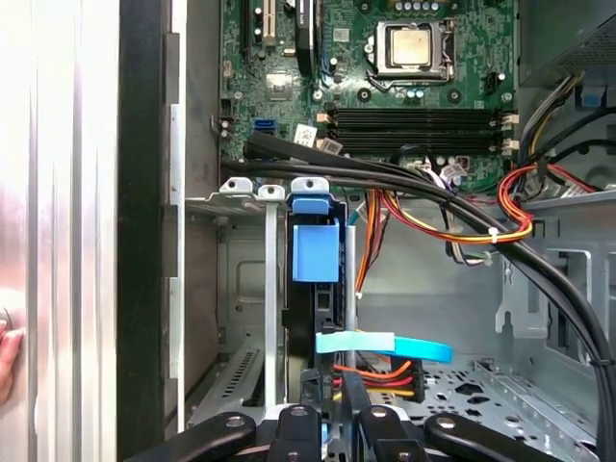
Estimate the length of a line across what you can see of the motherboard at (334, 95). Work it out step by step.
Actual span ≈ 24.3 cm
Opposite edges: (221, 95), (514, 95)
Span in pixels = 514 - 221 = 293 px
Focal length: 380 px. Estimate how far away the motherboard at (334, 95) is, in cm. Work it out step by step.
Distance from the camera = focal length × actual span / span in pixels = 380 × 24.3 / 293 = 31.5 cm
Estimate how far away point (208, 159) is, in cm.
28.4
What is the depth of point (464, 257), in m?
0.279
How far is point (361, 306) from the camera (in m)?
0.329
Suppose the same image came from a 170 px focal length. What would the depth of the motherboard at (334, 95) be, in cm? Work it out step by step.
Distance from the camera = focal length × actual span / span in pixels = 170 × 24.3 / 293 = 14.1 cm
